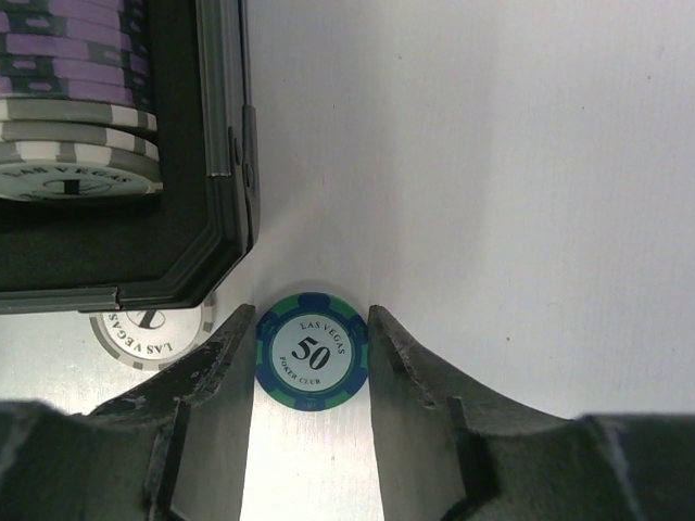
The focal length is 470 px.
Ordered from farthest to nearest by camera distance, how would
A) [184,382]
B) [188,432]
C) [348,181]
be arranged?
[348,181] → [184,382] → [188,432]

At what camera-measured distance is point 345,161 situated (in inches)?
5.78

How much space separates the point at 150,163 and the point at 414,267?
0.294 ft

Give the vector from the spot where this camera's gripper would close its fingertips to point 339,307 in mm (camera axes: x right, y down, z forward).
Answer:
(8, -2, 2)

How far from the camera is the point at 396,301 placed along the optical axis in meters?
0.15

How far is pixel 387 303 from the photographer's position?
0.15m

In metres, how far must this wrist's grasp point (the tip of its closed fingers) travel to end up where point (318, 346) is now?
0.01

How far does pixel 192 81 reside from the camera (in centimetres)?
9.1

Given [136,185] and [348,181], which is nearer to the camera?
[136,185]

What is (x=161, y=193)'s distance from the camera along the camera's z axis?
0.330 ft

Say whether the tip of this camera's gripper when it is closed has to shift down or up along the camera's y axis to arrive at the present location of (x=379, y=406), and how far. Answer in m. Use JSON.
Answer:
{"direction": "down", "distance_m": 0.019}

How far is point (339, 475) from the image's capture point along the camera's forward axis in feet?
0.53

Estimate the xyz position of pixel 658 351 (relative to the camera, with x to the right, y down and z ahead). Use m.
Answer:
(0.105, 0.031, 0.164)

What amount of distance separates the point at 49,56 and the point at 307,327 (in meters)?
0.10

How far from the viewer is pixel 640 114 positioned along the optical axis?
0.499 ft

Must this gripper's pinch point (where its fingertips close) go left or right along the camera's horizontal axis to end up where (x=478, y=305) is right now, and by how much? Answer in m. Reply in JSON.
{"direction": "right", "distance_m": 0.054}

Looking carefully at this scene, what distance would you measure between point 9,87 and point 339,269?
99 mm

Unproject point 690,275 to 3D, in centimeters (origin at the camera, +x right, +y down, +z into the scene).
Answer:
(11.3, 0.5, 16.1)

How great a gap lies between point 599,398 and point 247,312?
124 millimetres

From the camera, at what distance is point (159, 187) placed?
0.325 ft

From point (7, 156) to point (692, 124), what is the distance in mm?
186

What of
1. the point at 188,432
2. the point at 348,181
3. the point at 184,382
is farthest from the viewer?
the point at 348,181

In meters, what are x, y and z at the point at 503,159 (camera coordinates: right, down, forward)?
(0.049, -0.032, 0.151)

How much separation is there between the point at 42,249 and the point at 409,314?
0.11 m

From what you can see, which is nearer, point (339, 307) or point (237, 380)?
point (237, 380)

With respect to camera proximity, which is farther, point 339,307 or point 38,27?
point 339,307

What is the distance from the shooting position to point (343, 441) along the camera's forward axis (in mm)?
160
